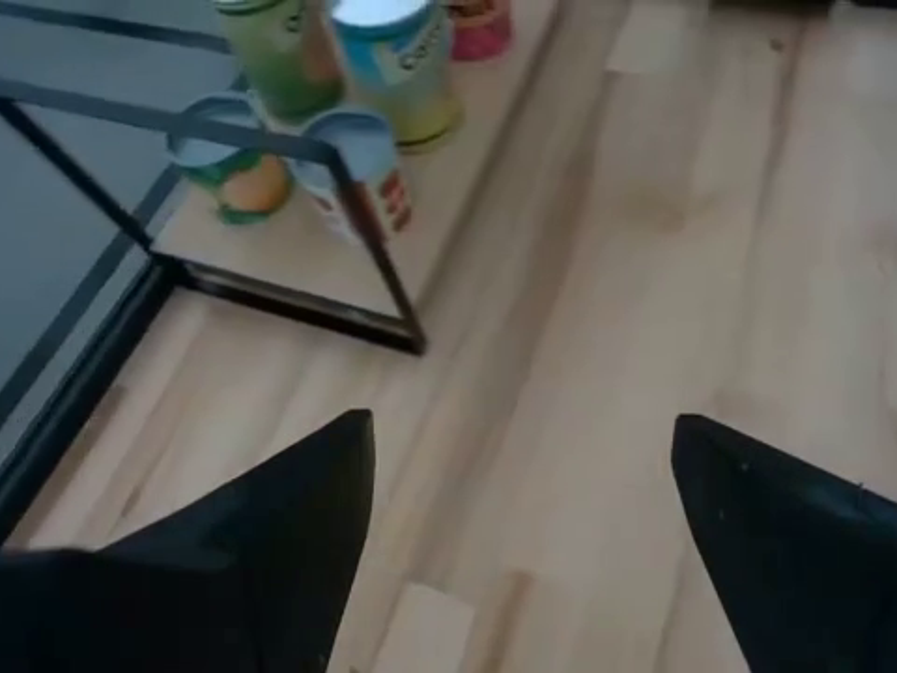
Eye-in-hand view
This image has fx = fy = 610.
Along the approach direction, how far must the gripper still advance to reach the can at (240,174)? 29.4 cm
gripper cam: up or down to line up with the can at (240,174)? up
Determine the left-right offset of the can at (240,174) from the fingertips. left: 16.3 cm
